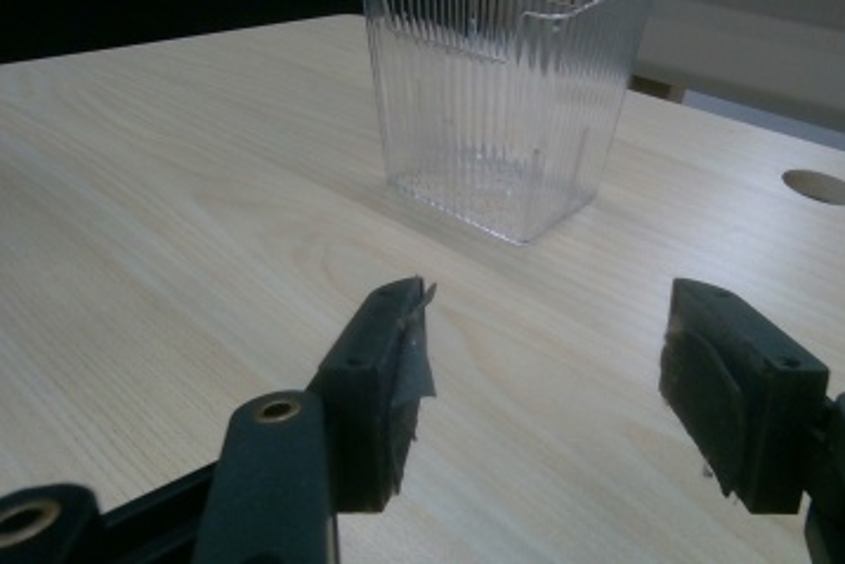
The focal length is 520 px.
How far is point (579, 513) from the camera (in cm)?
15.0
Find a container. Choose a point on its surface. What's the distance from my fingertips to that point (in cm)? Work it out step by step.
Where the fingertips would meet: at (540, 310), depth ≈ 11.2 cm
Container: at (501, 69), depth ≈ 20.6 cm
Ahead = object depth - fingertip depth = 20.6 - 11.2 = 9.4 cm
Right of the fingertips ≈ -0.8 cm
Down from the fingertips ≈ -9.1 cm
Distance = sqrt(ahead^2 + right^2 + down^2) = sqrt(9.4^2 + (-0.8)^2 + (-9.1)^2) = 13.1 cm
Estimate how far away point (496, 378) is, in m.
0.188
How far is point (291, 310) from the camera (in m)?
0.208
